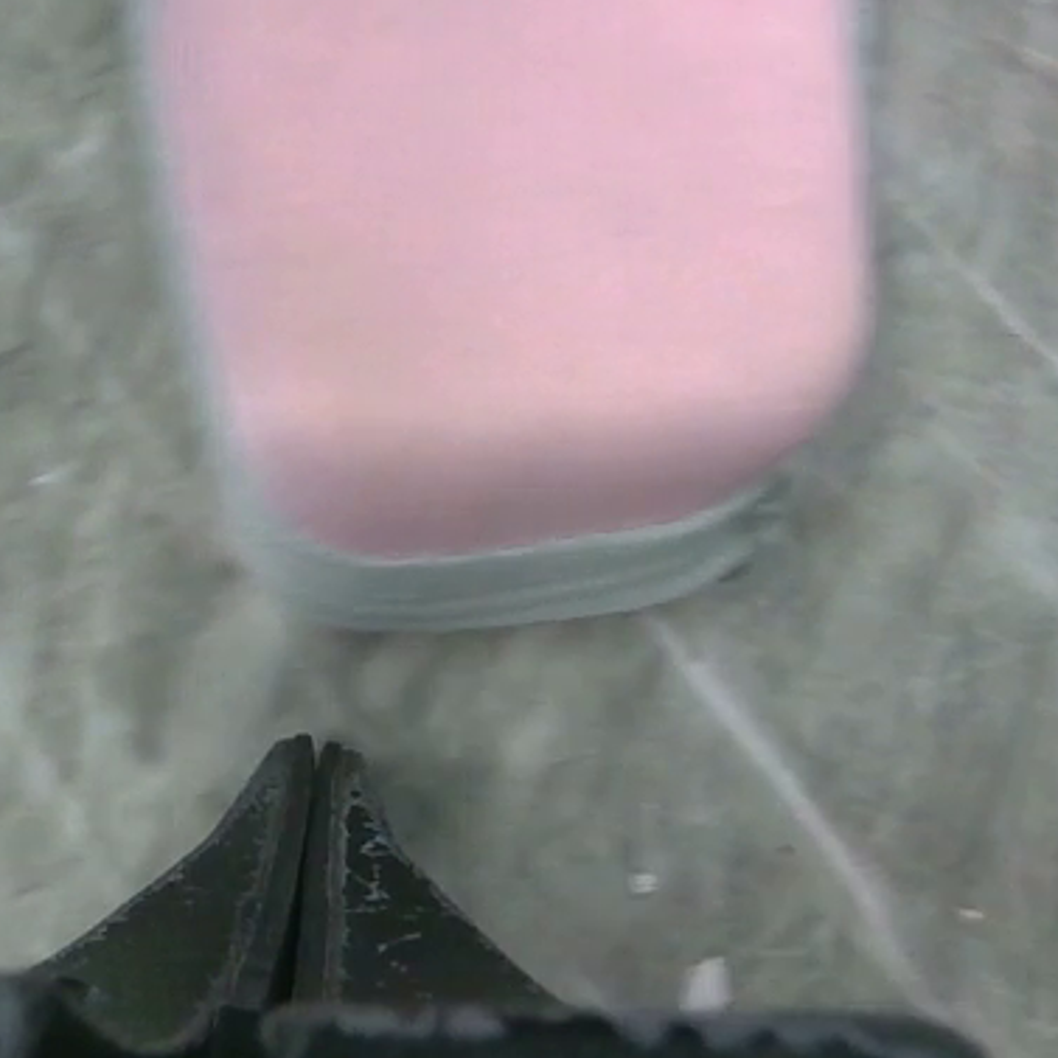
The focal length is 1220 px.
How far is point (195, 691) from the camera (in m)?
0.156
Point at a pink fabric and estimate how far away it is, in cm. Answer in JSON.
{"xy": [512, 152], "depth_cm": 12.8}
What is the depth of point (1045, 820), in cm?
16.3
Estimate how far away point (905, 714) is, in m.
0.164
